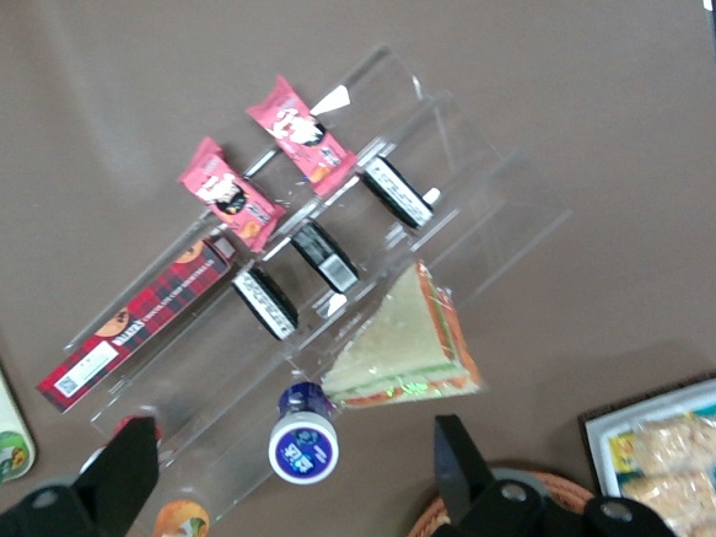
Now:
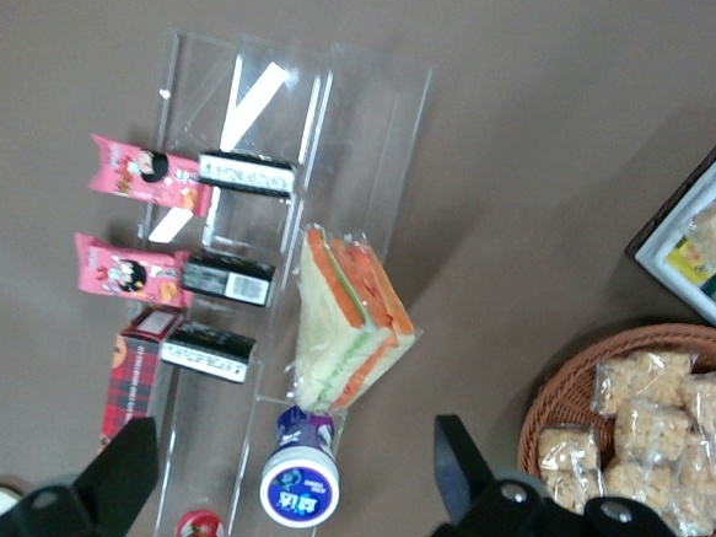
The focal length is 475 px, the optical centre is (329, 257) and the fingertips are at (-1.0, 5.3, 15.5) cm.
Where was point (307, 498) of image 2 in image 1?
[307, 459]
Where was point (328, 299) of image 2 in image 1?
[426, 323]
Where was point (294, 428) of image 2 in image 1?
[311, 400]
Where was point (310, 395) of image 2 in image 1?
[347, 382]
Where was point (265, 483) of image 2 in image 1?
[285, 430]
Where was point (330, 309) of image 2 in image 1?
[426, 332]
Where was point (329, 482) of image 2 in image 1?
[332, 457]
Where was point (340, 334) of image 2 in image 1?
[429, 355]
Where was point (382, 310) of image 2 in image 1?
[461, 355]
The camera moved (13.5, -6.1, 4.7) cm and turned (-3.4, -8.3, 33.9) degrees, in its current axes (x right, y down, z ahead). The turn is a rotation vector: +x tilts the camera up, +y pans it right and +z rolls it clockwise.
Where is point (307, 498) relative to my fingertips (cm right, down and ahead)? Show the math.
Match in image 1: (307, 459)
Lens distortion: small
With the camera's turn undone = (307, 459) rotated by (3.4, 8.3, -33.9) degrees = (480, 390)
Disparity in x = 480 - 307 = 173 px
Pixels from centre = 480 - 329 = 151 px
Depth = (focal length * move right - pixels from centre * move ahead) / disparity = (475 * 13.5 - 151 * 4.7) / 173 = (6412.5 - 709.7) / 173 = 5702.8 / 173 = 33.0 cm
Right of the camera = (x - centre x) * depth / focal length = (307 - 329) * 33.0 / 475 = -1.5 cm
Down from the camera = (y - centre y) * depth / focal length = (498 - 257) * 33.0 / 475 = 16.7 cm
From the fingertips = (right, down, depth) - fingertips = (-1.5, 16.7, 33.0) - (-1.0, 5.3, 15.5) = (-0.5, 11.4, 17.5) cm
Between the fingers? no
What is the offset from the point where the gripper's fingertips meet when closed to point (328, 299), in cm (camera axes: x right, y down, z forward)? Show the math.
Match in image 1: (426, 323)
Lens distortion: small
With the camera's turn undone = (426, 323) rotated by (3.4, 8.3, -33.9) degrees = (509, 210)
Disparity in x = 509 - 328 = 181 px
Pixels from centre = 509 - 329 = 180 px
Depth = (focal length * move right - pixels from centre * move ahead) / disparity = (475 * 13.5 - 180 * 4.7) / 181 = (6412.5 - 846) / 181 = 5566.5 / 181 = 30.8 cm
Right of the camera = (x - centre x) * depth / focal length = (328 - 329) * 30.8 / 475 = -0.1 cm
Down from the camera = (y - centre y) * depth / focal length = (299 - 257) * 30.8 / 475 = 2.7 cm
From the fingertips = (right, down, depth) - fingertips = (-0.1, 2.7, 30.8) - (-1.0, 5.3, 15.5) = (0.9, -2.6, 15.3) cm
Between the fingers? no
